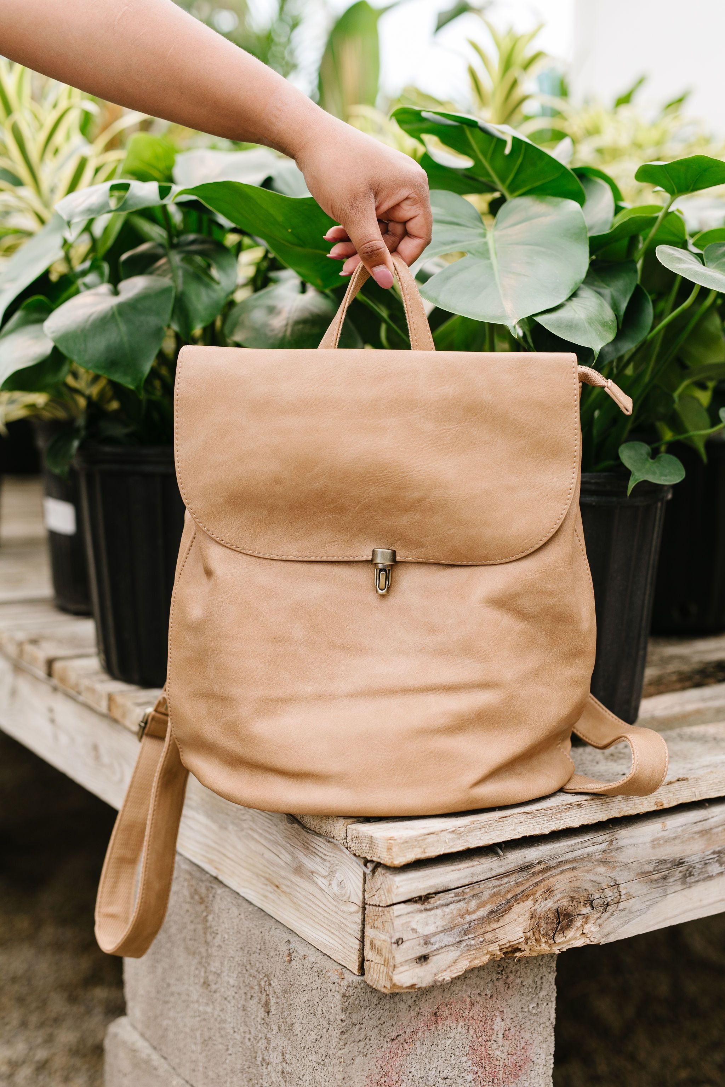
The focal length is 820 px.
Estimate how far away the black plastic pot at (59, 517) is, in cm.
118.3
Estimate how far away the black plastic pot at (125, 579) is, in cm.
90.2
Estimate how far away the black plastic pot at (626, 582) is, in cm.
77.1
